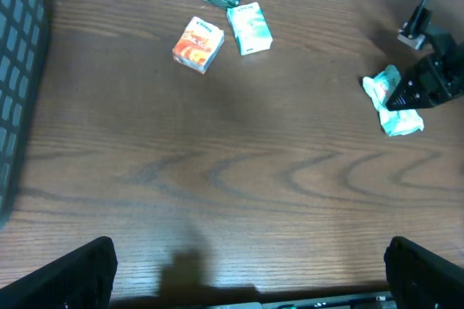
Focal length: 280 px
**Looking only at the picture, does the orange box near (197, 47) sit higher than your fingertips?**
yes

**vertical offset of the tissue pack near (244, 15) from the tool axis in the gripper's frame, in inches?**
3.0 inches up

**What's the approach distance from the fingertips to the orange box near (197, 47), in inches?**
14.6 inches

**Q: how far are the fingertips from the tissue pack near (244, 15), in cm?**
42.7 centimeters

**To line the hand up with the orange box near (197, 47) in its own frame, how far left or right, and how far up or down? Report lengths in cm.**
7.5 centimeters to the left, 3.4 centimeters up

